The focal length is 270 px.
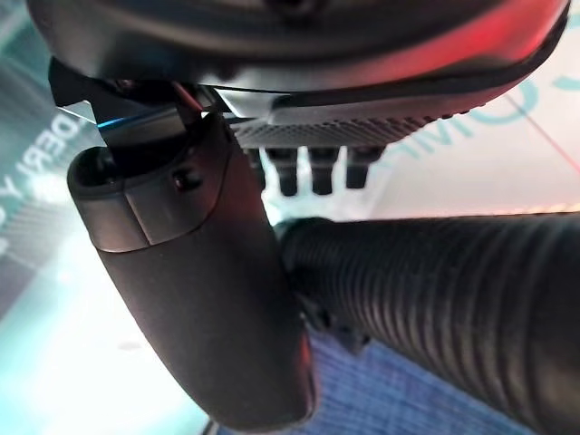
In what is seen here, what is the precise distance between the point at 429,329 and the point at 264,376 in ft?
0.161

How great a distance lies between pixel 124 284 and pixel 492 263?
88mm

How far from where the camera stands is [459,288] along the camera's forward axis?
0.072 m

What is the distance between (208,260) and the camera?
62 millimetres

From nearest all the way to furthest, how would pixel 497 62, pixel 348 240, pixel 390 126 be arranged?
1. pixel 497 62
2. pixel 390 126
3. pixel 348 240

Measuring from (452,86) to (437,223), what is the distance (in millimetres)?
52

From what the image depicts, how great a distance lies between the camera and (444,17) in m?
0.040

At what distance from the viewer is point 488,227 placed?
7.6cm

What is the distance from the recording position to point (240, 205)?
2.54 inches

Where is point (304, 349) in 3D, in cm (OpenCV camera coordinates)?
(0.5, 4.0, 8.9)

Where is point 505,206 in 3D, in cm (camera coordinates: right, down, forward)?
(55.9, -5.4, 70.8)

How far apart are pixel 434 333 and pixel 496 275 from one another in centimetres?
2.3

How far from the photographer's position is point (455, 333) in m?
0.072

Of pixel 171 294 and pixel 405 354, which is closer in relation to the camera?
pixel 171 294

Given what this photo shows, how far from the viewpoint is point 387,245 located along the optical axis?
3.86 inches

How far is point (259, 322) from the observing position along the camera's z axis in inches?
2.88

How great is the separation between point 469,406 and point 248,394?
0.212 meters

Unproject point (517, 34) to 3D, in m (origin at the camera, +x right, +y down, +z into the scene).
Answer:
(0.037, -0.031, 0.044)

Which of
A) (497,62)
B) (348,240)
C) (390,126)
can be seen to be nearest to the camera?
(497,62)

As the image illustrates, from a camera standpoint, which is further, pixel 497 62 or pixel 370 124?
pixel 370 124

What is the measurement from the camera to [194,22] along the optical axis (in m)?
0.039

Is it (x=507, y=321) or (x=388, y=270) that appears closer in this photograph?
(x=507, y=321)

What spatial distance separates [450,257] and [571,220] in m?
0.026
